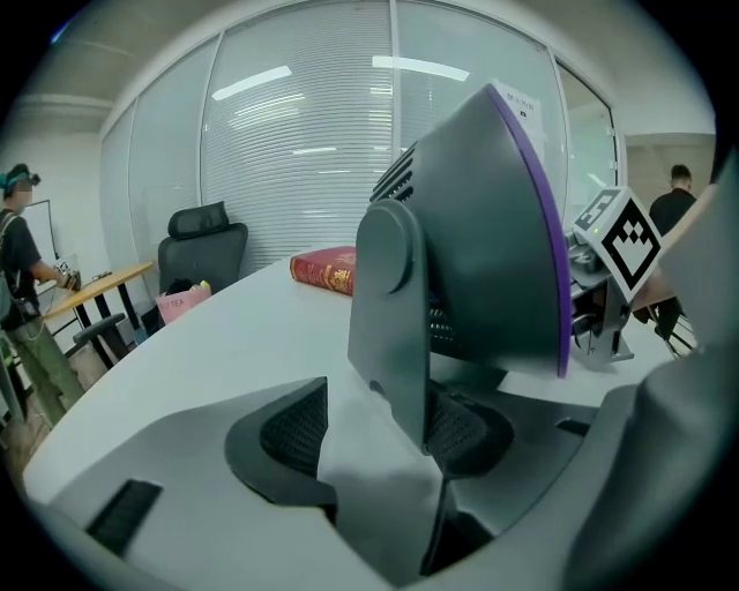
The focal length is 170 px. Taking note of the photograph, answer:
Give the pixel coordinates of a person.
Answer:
(23, 301)

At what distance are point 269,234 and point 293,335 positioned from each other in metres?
0.833

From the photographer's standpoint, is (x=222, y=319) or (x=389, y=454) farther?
(x=222, y=319)

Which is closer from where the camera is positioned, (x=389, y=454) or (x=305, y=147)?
(x=389, y=454)

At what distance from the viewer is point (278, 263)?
0.474 metres

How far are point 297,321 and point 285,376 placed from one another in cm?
8.8

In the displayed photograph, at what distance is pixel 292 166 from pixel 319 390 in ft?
3.105

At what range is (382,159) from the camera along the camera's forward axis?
2.168 feet

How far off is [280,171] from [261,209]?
210 mm

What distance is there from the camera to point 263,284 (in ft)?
1.057

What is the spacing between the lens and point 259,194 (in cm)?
71.4

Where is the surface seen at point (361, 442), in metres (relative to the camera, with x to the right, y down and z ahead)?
(-0.005, 0.088, 0.086)

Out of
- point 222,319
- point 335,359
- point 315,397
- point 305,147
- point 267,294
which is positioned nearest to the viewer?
point 315,397

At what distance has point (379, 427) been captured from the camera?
0.095 m

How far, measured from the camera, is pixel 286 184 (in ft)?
2.298

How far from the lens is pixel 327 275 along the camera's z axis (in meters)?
0.277

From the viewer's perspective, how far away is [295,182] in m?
0.700

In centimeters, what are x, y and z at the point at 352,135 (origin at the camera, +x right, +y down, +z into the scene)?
(-7.8, -71.6, 61.5)
